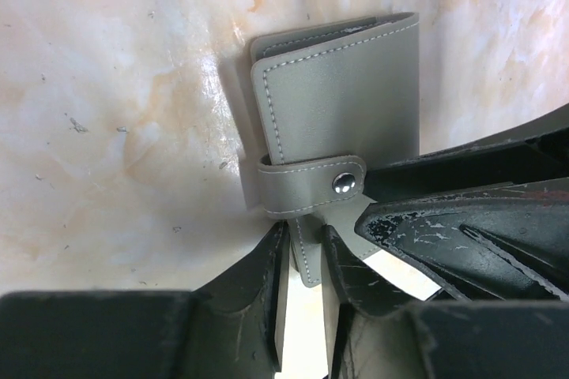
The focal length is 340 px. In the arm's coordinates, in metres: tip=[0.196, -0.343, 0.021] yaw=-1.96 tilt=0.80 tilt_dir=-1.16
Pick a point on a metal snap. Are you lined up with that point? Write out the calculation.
Metal snap: pixel (346, 183)
Spot straight below the gripper: (302, 233)
Gap right in the image ≈ 0.013 m
Gap up in the image ≈ 0.024 m
Image right, in the arm's axes = (cos(yaw), sin(yaw)) = (cos(-1.96), sin(-1.96)) = (-0.379, -0.925)
Image up, in the arm's axes = (-sin(yaw), cos(yaw)) = (0.925, -0.379)
Move = gap right × image right + gap up × image up = 0.013 × (-0.379, -0.925) + 0.024 × (0.925, -0.379) = (0.017, -0.021) m
Goal = tip + move = (0.196, -0.343) + (0.017, -0.021) = (0.213, -0.364) m
Distance to move = √(0.017² + (-0.021)²) = 0.027 m
Lined up (within 0.02 m)? 0.027 ≥ 0.02, so no
